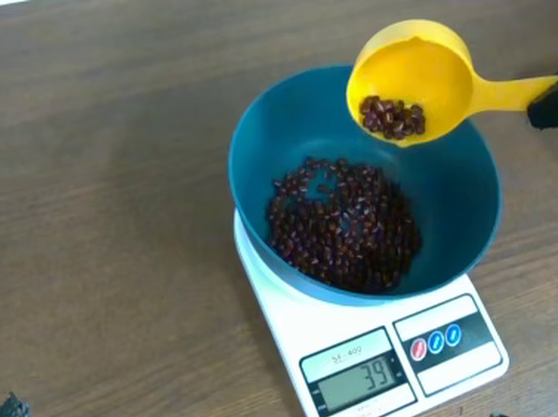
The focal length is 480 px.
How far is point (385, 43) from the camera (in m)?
0.237
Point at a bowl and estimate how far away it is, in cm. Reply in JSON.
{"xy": [296, 124], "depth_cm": 35.0}
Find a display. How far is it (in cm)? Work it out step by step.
Location: (366, 377)
Edge pixels: (323, 398), (389, 369)
Size in the image = √((389 - 323)² + (398 - 369)²) = 72 px
Real size ≈ 5.1 cm
Depth = focal length × real size / size in the image = 480 × 5.1 / 72 = 34.0 cm
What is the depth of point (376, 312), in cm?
34.2
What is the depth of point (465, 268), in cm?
27.2
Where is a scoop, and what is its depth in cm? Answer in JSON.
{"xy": [415, 64], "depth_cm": 24.4}
